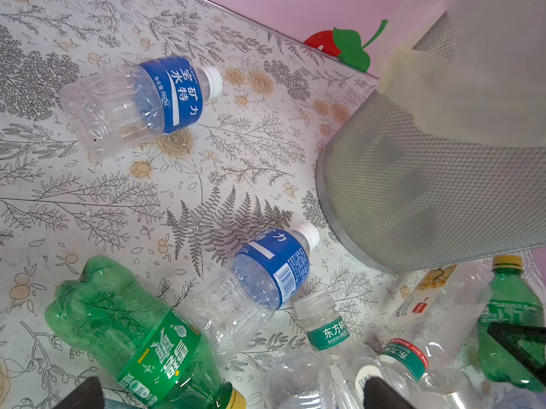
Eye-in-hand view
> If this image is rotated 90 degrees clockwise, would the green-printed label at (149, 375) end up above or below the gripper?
above
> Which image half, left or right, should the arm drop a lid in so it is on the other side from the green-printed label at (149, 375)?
right
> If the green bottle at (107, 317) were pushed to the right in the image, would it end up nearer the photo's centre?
yes
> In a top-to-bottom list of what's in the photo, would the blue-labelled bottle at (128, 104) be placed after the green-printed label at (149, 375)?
no
